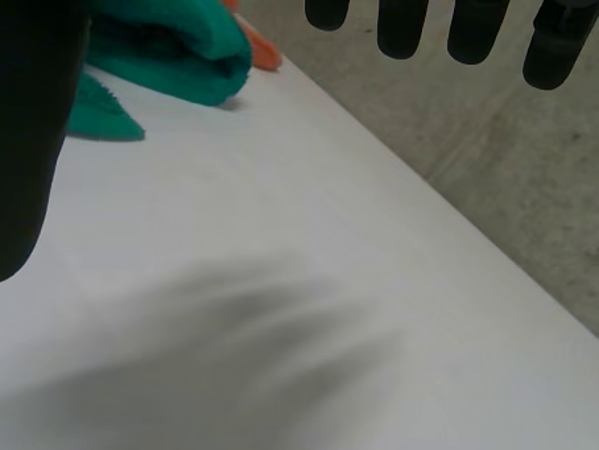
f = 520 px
the spot at pixel (491, 432) range from camera	28.5 centimeters
viewer distance to the spot at pixel (366, 430)	22.9 centimeters
range offset the spot at pixel (326, 252) behind the spot at pixel (364, 370)	7.8 centimeters
estimated depth of the spot at pixel (471, 437)	26.9 centimeters
